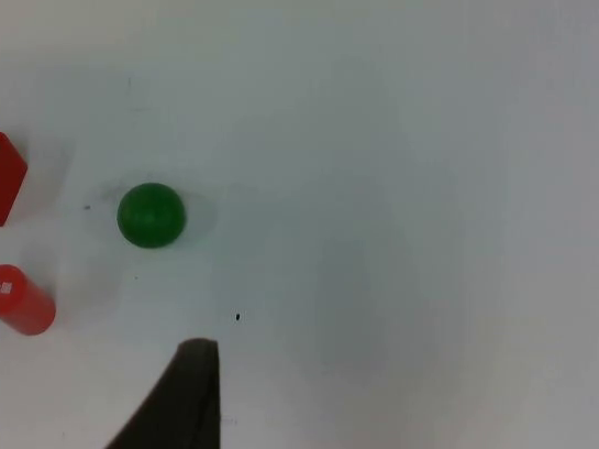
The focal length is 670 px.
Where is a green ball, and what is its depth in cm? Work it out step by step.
Position in the image: (151, 211)
Edges: (118, 215), (185, 215)
Size in pixels = 185 - 118 = 67 px
True size ≈ 4.3 cm
Distance from the camera = focal length · true size / size in pixels = 670 · 4.3 / 67 = 43.0 cm
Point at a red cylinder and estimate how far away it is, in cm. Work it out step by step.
Position in the image: (7, 294)
Edges: (3, 320), (29, 280)
Size in pixels = √((29 - 3)² + (320 - 280)²) = 48 px
True size ≈ 2.7 cm
Distance from the camera = focal length · true size / size in pixels = 670 · 2.7 / 48 = 37.7 cm
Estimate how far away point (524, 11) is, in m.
0.53
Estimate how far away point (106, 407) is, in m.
0.41
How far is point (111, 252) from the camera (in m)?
0.45
